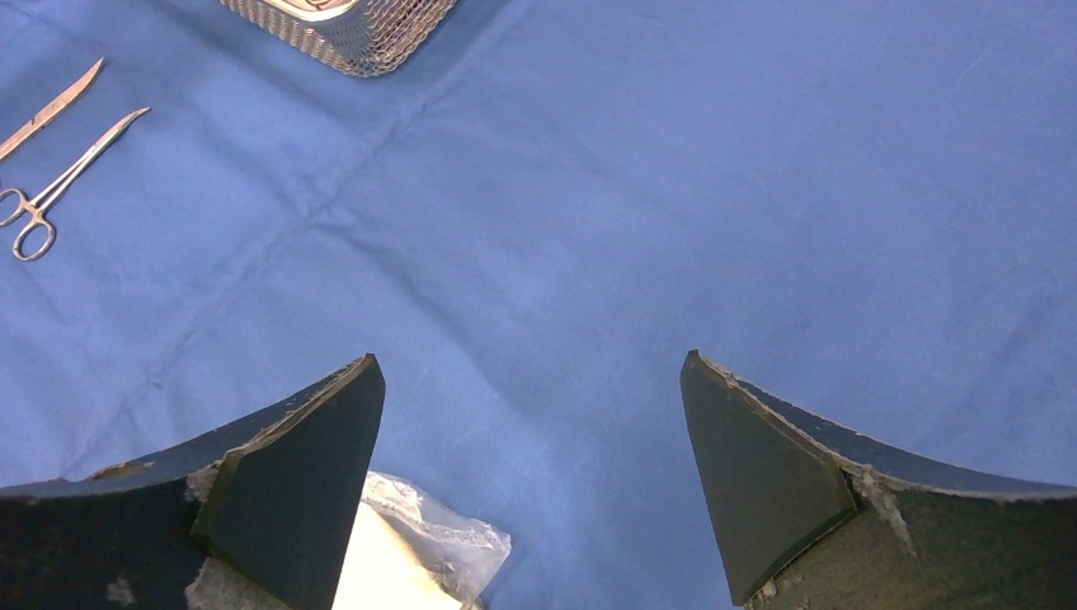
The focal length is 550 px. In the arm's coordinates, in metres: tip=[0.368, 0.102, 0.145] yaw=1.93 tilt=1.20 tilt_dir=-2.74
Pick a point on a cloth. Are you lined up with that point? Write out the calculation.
Cloth: at (638, 181)
Spot straight below the gripper: (561, 420)
Offset right in the picture ≈ 0.045 m
Offset up in the picture ≈ 0.131 m
Picture right, in the arm's axes = (cos(yaw), sin(yaw)) = (cos(1.93), sin(1.93)) = (-0.352, 0.936)
Picture up, in the arm's axes = (-sin(yaw), cos(yaw)) = (-0.936, -0.352)
Move = offset right × picture right + offset up × picture up = 0.045 × (-0.352, 0.936) + 0.131 × (-0.936, -0.352) = (-0.138, -0.004) m
New position = tip + move = (0.368, 0.102) + (-0.138, -0.004) = (0.230, 0.098) m
Length of the move = √((-0.138)² + (-0.004)²) = 0.138 m
Lined up (within 0.02 m)? 0.138 ≥ 0.02, so no
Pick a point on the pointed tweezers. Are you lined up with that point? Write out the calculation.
Pointed tweezers: at (69, 95)
Spot straight below the gripper: (561, 420)
Offset right in the picture ≈ -0.344 m
Offset up in the picture ≈ 0.228 m
Picture right, in the arm's axes = (cos(yaw), sin(yaw)) = (cos(1.93), sin(1.93)) = (-0.352, 0.936)
Picture up, in the arm's axes = (-sin(yaw), cos(yaw)) = (-0.936, -0.352)
Move = offset right × picture right + offset up × picture up = -0.344 × (-0.352, 0.936) + 0.228 × (-0.936, -0.352) = (-0.092, -0.402) m
New position = tip + move = (0.368, 0.102) + (-0.092, -0.402) = (0.276, -0.300) m
Length of the move = √((-0.092)² + (-0.402)²) = 0.412 m
Lined up (within 0.02 m)? 0.412 ≥ 0.02, so no
